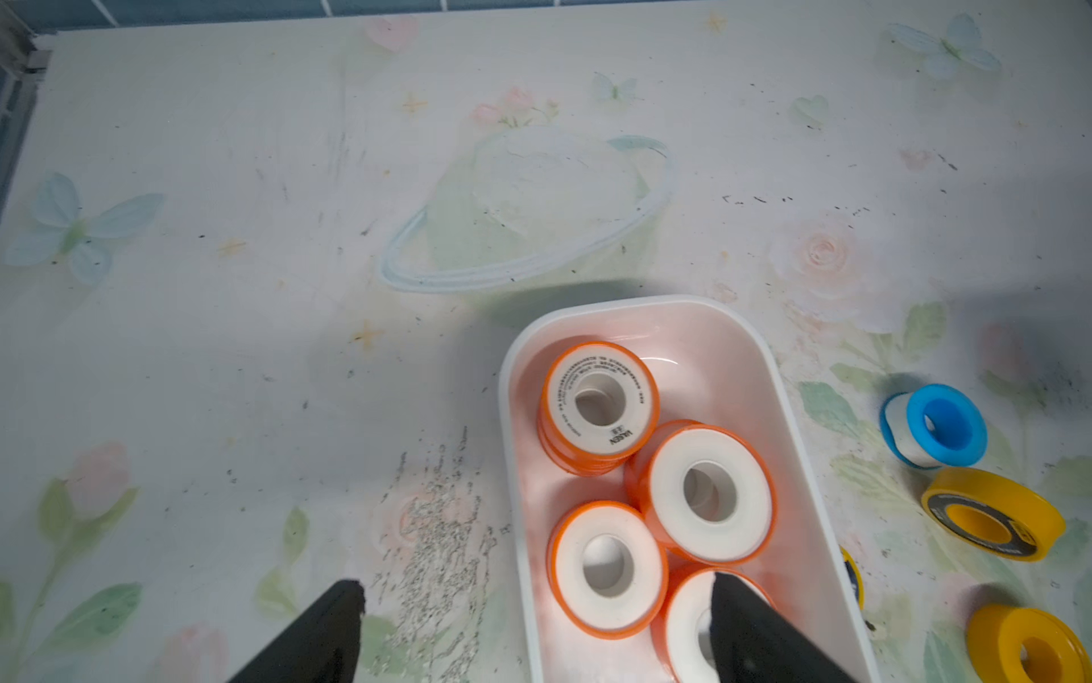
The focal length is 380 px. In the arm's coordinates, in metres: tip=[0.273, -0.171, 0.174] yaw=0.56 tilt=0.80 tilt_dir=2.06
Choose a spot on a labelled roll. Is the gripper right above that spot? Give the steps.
Labelled roll: pixel (604, 556)
Where the gripper would land: (519, 540)
Error right in the picture ≈ 0.057 m
Error up in the picture ≈ -0.014 m
Picture right, in the arm's axes = (cos(yaw), sin(yaw)) = (cos(0.56), sin(0.56)) = (0.847, 0.531)
Picture up, in the arm's axes = (-sin(yaw), cos(yaw)) = (-0.531, 0.847)
Move = error right * picture right + error up * picture up = 0.057 * (0.847, 0.531) + (-0.014) * (-0.531, 0.847) = (0.056, 0.018) m
New position = tip + move = (0.273, -0.171) + (0.056, 0.018) = (0.329, -0.153) m
Distance to move = sqrt(0.056^2 + 0.018^2) = 0.059 m
Lined up (within 0.02 m)? 0.059 >= 0.02, so no
